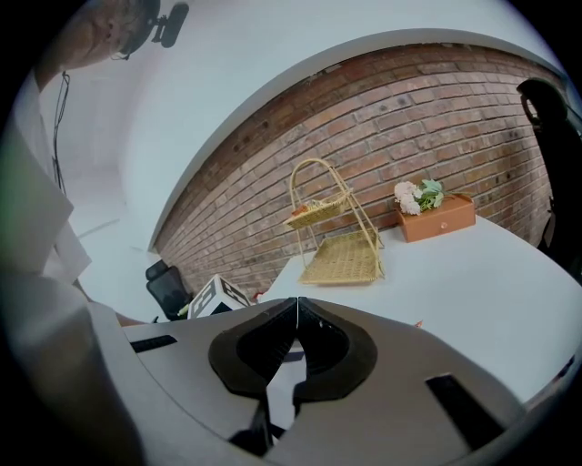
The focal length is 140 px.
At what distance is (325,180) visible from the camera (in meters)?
0.53

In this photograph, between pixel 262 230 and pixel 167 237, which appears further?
pixel 167 237

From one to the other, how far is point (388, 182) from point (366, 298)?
1.397ft

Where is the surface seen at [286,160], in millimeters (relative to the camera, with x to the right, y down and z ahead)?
(-40, -303, 547)

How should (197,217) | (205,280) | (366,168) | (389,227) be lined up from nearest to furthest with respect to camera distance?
(366,168) → (389,227) → (197,217) → (205,280)

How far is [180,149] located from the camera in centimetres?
54.1

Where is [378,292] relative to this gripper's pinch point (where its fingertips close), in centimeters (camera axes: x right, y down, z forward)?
(19.9, 8.9, 17.0)

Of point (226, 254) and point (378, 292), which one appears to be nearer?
point (378, 292)

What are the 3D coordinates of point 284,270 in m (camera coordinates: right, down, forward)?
(-0.055, 0.179, 0.612)

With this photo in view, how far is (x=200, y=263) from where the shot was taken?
3.731 feet

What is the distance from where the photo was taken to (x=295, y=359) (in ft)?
0.53

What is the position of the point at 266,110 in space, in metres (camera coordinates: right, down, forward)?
(-0.129, -0.535, 0.484)

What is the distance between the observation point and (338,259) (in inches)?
17.65

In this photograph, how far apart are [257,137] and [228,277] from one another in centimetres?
100.8

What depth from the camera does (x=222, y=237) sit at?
870 mm

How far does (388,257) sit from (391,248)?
51 millimetres

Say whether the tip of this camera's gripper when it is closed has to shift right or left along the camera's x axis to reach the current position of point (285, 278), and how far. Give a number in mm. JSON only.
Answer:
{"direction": "left", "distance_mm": 38}

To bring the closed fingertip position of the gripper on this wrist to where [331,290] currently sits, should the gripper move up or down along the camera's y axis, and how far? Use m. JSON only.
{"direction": "down", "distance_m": 0.114}

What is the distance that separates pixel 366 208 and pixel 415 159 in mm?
272

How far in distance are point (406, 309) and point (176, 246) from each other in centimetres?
185.4

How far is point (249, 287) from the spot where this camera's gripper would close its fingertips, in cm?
100.1

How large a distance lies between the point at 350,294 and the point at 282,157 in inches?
22.29

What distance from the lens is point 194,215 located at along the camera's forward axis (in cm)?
90.9

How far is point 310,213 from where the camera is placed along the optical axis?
0.30 metres

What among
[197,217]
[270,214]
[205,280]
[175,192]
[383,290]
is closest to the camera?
[383,290]

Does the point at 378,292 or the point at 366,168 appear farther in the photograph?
the point at 366,168

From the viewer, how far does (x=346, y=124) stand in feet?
1.38
